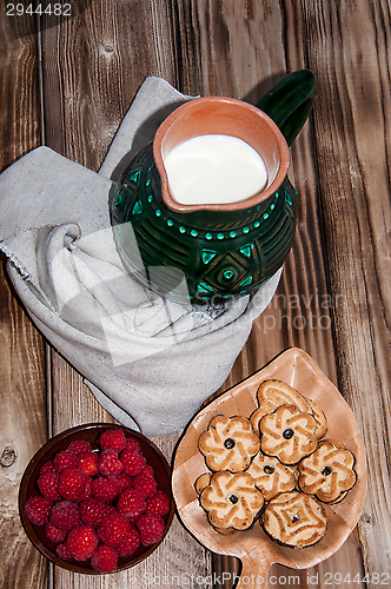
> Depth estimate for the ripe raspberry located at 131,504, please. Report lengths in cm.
about 60.8 cm
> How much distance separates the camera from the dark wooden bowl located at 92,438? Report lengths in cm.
about 63.9 cm
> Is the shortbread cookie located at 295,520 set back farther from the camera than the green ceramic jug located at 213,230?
yep
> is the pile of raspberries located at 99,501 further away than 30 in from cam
nope
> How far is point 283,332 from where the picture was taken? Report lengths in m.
about 0.686 m
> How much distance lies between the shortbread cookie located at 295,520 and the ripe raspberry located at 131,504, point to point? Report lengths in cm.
about 12.9 cm
